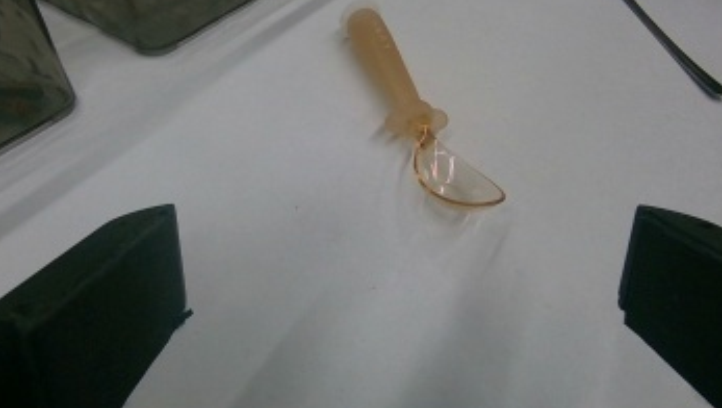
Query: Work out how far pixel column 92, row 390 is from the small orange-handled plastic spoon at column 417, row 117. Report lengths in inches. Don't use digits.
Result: Six inches.
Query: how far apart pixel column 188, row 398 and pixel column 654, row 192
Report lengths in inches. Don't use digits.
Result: Seven inches.
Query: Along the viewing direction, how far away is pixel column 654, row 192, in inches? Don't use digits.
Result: Seven inches.
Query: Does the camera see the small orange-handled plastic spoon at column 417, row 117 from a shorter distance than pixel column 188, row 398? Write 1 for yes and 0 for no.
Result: 0
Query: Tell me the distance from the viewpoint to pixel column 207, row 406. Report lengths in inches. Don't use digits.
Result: Five inches.
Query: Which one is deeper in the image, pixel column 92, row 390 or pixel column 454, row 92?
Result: Pixel column 454, row 92.
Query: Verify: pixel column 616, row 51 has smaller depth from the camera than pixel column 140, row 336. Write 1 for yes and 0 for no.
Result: 0
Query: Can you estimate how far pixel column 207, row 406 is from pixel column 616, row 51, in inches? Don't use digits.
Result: Eleven inches.
